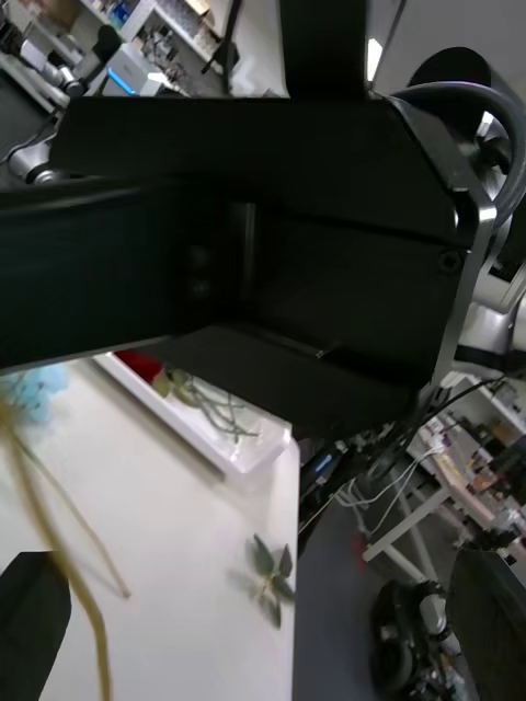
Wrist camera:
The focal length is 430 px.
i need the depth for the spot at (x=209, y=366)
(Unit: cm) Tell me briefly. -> I'd say 10.3 cm.
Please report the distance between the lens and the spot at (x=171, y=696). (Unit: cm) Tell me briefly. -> About 36.8 cm from the camera.
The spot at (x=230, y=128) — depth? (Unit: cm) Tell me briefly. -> Around 8.3 cm.
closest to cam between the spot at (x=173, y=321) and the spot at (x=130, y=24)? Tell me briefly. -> The spot at (x=173, y=321) is closest.
